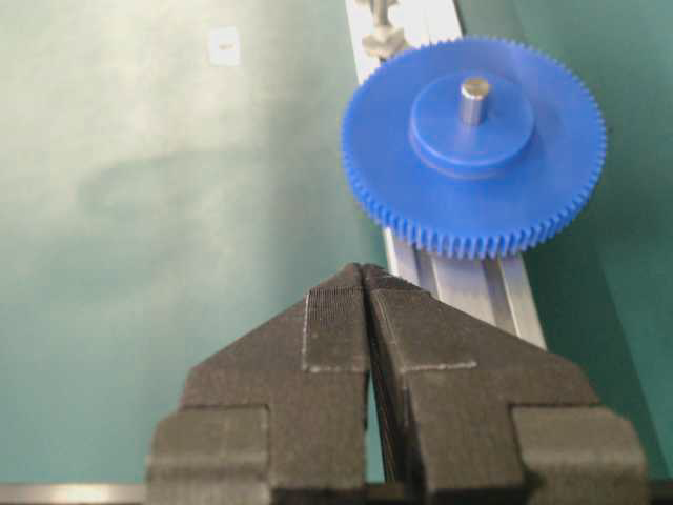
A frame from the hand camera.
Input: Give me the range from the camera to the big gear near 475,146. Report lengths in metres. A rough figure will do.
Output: 0.30 metres
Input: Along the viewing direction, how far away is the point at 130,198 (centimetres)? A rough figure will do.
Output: 38 centimetres
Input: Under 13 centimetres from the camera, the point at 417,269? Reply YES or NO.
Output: NO
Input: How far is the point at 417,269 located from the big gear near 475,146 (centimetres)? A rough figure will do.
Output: 6 centimetres
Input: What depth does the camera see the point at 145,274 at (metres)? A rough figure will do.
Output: 0.35 metres
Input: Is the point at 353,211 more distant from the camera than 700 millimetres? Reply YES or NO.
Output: NO
